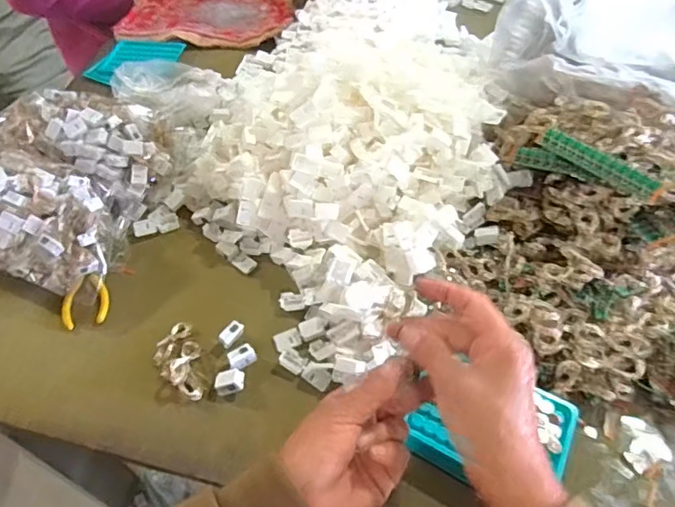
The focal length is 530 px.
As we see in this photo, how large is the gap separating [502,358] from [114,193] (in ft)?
1.633

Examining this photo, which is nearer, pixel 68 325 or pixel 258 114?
pixel 68 325

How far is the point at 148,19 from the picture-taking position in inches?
36.73

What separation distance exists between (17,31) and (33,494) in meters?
1.379

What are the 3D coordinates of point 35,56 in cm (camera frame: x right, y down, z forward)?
(-101.2, -65.7, 163.2)

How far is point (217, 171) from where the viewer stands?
0.634m

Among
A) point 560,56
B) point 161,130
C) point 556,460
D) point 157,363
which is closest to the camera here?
point 556,460

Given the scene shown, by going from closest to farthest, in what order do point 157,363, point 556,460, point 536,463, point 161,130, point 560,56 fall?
1. point 536,463
2. point 556,460
3. point 157,363
4. point 560,56
5. point 161,130

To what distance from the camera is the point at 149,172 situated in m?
0.651

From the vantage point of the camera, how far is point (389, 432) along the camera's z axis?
0.385 metres

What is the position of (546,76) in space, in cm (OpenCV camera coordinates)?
(22.7, -19.5, 59.0)

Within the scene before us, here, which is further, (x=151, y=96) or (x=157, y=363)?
(x=151, y=96)

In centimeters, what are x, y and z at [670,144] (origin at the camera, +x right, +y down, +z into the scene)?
(33.1, -11.1, 55.5)

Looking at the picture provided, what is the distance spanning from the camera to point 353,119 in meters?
0.580

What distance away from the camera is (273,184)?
1.954 ft

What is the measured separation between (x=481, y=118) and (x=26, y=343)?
0.560 metres

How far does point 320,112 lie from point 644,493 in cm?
45.8

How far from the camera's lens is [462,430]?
345mm

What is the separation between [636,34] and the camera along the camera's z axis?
0.578 metres

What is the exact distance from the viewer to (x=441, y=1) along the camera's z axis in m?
0.931

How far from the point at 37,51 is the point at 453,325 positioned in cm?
180.5

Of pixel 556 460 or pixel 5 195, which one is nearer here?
pixel 556 460

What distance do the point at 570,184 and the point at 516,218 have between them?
2.50 inches
